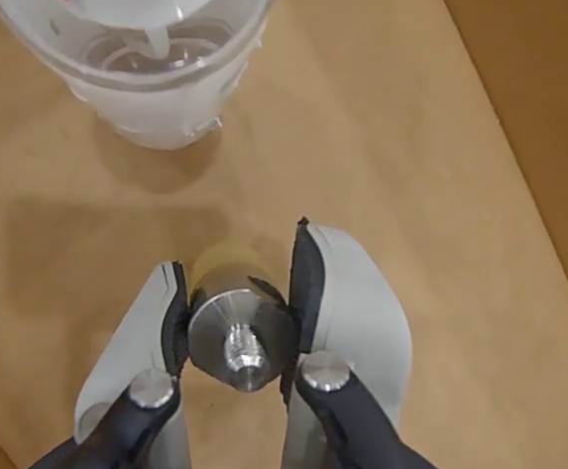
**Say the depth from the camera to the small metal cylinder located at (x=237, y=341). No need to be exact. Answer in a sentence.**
The depth of the small metal cylinder located at (x=237, y=341) is 10 centimetres.

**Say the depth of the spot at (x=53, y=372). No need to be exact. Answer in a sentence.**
The depth of the spot at (x=53, y=372) is 15 centimetres.

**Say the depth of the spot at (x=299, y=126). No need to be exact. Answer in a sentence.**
The depth of the spot at (x=299, y=126) is 16 centimetres.

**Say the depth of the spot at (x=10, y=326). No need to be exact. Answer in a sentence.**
The depth of the spot at (x=10, y=326) is 14 centimetres.

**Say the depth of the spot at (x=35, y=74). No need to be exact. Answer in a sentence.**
The depth of the spot at (x=35, y=74) is 14 centimetres.

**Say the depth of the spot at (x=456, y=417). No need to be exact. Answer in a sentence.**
The depth of the spot at (x=456, y=417) is 18 centimetres.

